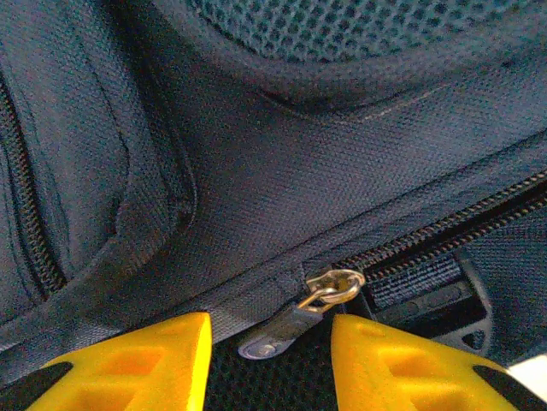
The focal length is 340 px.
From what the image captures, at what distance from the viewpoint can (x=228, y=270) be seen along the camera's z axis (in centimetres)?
8.9

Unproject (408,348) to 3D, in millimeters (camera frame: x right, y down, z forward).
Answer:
(30, 30, 72)

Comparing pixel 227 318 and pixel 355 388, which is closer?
pixel 355 388

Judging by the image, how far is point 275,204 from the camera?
0.080 metres

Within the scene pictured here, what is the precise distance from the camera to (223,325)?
94 millimetres

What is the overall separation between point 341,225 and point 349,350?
0.093 ft

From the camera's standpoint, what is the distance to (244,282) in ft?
0.288

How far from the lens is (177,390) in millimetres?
64

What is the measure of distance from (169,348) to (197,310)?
2.2 cm

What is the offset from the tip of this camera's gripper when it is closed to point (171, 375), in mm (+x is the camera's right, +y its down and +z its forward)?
(-19, -3, -31)

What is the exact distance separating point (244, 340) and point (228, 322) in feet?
0.056

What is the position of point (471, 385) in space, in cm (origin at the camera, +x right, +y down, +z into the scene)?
(3.6, 3.1, 5.9)

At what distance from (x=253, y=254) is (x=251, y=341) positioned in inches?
1.40

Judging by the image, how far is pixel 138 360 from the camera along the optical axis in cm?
7.3

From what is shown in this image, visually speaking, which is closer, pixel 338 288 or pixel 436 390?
pixel 436 390

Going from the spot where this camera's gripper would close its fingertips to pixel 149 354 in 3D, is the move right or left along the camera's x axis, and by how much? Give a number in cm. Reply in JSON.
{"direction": "left", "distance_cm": 2.6}

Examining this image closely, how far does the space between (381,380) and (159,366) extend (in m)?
0.042

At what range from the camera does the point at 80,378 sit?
2.37 inches

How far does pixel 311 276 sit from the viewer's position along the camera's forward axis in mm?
89

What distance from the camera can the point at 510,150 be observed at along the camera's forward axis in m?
0.071

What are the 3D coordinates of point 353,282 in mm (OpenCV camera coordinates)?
(22, 19, 88)

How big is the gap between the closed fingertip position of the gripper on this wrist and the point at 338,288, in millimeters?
23

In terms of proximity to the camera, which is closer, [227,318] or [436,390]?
[436,390]
